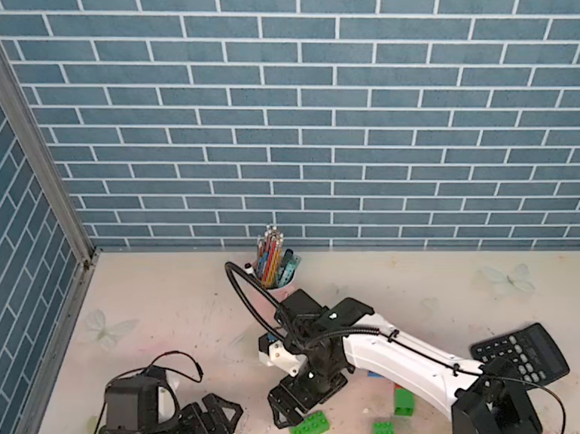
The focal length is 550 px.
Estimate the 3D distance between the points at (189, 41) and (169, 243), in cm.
48.2
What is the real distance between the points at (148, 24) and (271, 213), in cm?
43.4
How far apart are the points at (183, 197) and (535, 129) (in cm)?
71.3
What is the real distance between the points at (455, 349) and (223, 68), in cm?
66.0
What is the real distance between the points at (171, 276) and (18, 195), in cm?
32.1
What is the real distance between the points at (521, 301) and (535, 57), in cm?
47.4
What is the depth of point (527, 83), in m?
0.972
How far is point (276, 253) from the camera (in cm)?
101.3
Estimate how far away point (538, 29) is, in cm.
90.1
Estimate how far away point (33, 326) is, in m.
1.067
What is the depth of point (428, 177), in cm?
112.3
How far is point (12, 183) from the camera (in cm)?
100.2
